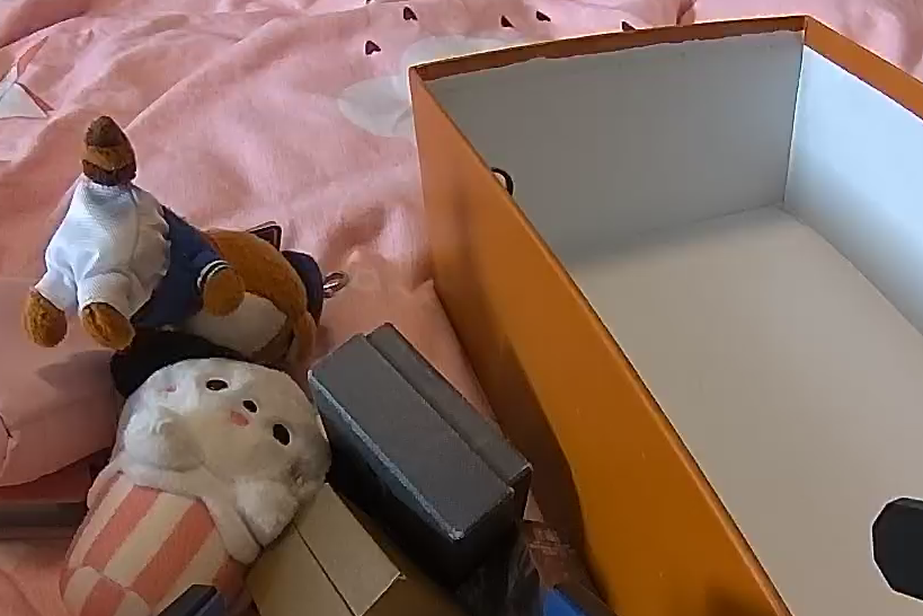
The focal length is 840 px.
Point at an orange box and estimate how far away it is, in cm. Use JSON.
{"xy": [562, 371], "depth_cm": 24.2}
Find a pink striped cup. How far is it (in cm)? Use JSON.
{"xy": [191, 484], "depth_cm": 26.3}
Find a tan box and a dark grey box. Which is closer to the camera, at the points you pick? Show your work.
Tan box: pixel (371, 608), depth ≈ 22.5 cm
Dark grey box: pixel (416, 450), depth ≈ 25.8 cm
Comparison: 22.5 < 25.8
Closer to the camera: tan box
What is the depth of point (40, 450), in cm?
27.6
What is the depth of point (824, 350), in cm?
35.7
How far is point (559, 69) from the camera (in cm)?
35.6
